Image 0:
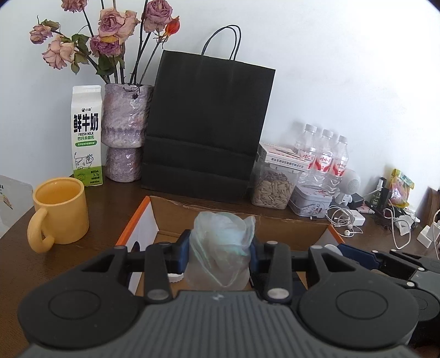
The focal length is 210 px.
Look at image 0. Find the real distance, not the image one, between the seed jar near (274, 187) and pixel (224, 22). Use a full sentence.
Measured point to point, the seed jar near (274, 187) and pixel (224, 22) are 0.459 m apart.

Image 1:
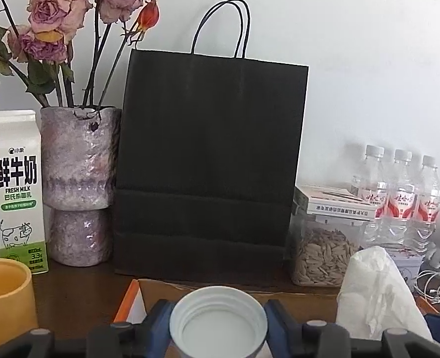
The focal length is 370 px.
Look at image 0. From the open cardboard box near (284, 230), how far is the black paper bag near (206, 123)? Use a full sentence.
A string stretched from the open cardboard box near (284, 230) to the black paper bag near (206, 123) would measure 0.270 m.

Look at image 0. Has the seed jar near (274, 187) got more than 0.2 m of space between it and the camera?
yep

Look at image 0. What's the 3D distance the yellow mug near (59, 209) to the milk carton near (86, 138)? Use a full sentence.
In the real scene, the yellow mug near (59, 209) and the milk carton near (86, 138) are separated by 0.210 m, point to point.

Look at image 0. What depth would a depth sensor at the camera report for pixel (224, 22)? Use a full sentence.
Pixel (224, 22) is at a depth of 0.423 m.

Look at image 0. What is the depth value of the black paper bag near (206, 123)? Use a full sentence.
The distance between the lens and the black paper bag near (206, 123) is 0.432 m.

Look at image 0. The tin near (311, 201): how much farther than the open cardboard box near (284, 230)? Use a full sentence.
With the open cardboard box near (284, 230) set to zero depth, the tin near (311, 201) sits at 0.148 m.

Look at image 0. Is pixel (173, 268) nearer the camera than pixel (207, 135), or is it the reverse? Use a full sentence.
Between pixel (173, 268) and pixel (207, 135), the lens is nearest to pixel (173, 268).

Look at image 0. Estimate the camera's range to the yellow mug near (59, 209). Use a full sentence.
The yellow mug near (59, 209) appears at a camera distance of 0.226 m.

